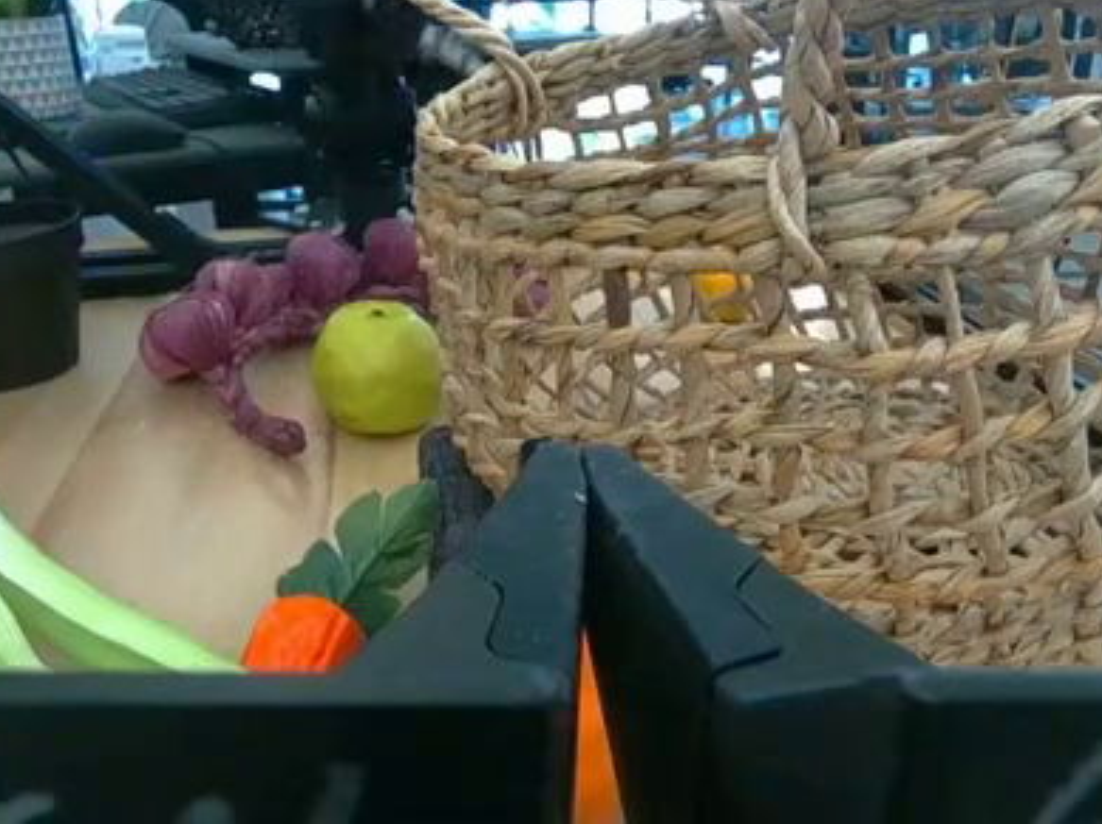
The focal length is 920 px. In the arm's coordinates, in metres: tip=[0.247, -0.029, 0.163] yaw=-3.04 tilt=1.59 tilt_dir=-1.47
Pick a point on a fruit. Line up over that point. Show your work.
Fruit: at (378, 341)
Spot straight below the gripper: below the picture
Gap right in the picture ≈ -0.076 m
Gap up in the picture ≈ 0.367 m
Picture right, in the arm's axes = (cos(yaw), sin(yaw)) = (cos(-3.04), sin(-3.04)) = (-0.995, -0.101)
Picture up, in the arm's axes = (-sin(yaw), cos(yaw)) = (0.101, -0.995)
Move = gap right * picture right + gap up * picture up = -0.076 * (-0.995, -0.101) + 0.367 * (0.101, -0.995) = (0.113, -0.357) m
Target = tip + move = (0.247, -0.029) + (0.113, -0.357) = (0.360, -0.386) m
Length of the move = sqrt(0.113^2 + (-0.357)^2) = 0.374 m
Lined up before the move (within 0.02 m)? 0.374 >= 0.02, so no
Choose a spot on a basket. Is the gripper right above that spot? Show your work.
Basket: at (907, 267)
Spot straight below the gripper: below the picture
Gap right in the picture ≈ 0.083 m
Gap up in the picture ≈ 0.103 m
Picture right, in the arm's axes = (cos(yaw), sin(yaw)) = (cos(-3.04), sin(-3.04)) = (-0.995, -0.101)
Picture up, in the arm's axes = (-sin(yaw), cos(yaw)) = (0.101, -0.995)
Move = gap right * picture right + gap up * picture up = 0.083 * (-0.995, -0.101) + 0.103 * (0.101, -0.995) = (-0.072, -0.111) m
Target = tip + move = (0.247, -0.029) + (-0.072, -0.111) = (0.175, -0.140) m
Length of the move = sqrt((-0.072)^2 + (-0.111)^2) = 0.132 m
Lined up (within 0.02 m)? 0.132 >= 0.02, so no
